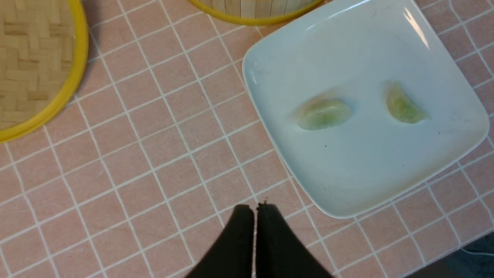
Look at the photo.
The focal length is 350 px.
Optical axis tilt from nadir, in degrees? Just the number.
9
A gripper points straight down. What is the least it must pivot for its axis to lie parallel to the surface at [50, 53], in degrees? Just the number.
79
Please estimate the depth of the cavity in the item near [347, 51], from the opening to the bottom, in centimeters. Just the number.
1.5
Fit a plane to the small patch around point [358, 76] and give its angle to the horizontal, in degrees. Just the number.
1
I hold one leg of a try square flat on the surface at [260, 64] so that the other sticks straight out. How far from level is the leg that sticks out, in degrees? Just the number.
61
